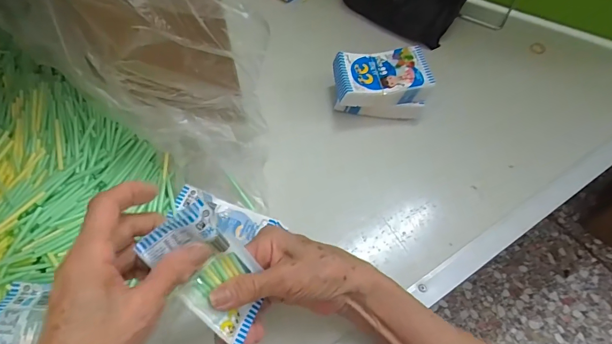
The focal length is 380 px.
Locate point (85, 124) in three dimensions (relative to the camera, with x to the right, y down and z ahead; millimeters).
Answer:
(-233, -50, 403)

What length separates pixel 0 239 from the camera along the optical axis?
0.35 metres

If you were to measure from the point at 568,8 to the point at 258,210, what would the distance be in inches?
21.05

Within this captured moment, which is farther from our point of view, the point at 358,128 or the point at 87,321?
the point at 358,128

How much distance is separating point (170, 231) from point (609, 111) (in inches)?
20.90

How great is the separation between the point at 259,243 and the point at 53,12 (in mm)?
259

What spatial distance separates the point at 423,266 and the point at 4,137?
1.505 ft

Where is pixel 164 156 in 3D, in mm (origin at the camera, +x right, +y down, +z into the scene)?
(-154, -17, 415)

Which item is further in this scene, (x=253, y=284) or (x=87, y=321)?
(x=253, y=284)

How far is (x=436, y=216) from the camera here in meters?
0.41

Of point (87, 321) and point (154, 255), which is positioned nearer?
point (87, 321)

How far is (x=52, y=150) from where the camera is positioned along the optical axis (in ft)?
1.29

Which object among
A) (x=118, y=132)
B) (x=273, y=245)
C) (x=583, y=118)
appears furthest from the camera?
(x=583, y=118)

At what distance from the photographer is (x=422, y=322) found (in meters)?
0.30

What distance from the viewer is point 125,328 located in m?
0.21

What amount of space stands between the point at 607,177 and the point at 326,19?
935 mm

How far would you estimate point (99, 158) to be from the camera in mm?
401

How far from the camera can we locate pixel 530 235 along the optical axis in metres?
1.08

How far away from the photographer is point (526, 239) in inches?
42.41

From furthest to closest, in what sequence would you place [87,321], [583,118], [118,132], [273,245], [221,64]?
[583,118] > [118,132] > [221,64] > [273,245] > [87,321]

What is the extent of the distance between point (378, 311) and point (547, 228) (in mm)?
1035

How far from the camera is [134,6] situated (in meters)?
0.28

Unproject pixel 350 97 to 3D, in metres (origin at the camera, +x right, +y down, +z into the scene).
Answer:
(0.052, -0.087, 0.444)
